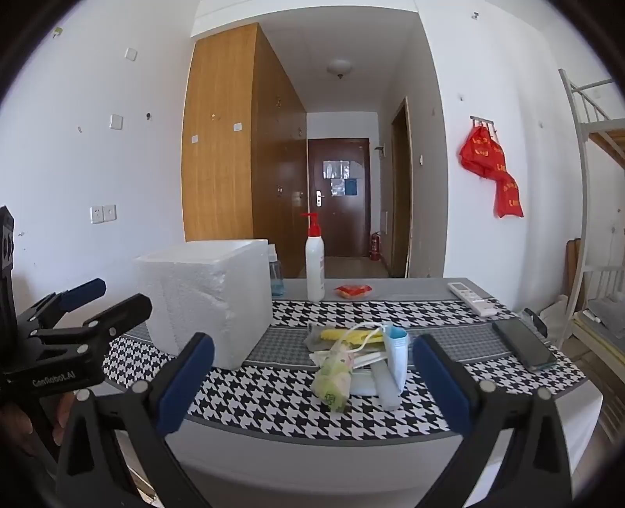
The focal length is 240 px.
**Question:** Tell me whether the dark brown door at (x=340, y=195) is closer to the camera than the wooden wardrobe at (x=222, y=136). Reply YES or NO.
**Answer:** NO

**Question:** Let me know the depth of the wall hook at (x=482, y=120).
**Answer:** 42.0 inches

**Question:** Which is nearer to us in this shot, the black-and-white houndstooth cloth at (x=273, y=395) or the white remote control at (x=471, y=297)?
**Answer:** The black-and-white houndstooth cloth

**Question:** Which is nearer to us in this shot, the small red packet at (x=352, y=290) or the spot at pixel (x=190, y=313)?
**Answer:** The spot at pixel (x=190, y=313)

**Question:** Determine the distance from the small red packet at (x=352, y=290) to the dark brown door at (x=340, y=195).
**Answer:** 140.0 inches

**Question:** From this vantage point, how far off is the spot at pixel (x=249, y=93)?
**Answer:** 51.8 inches

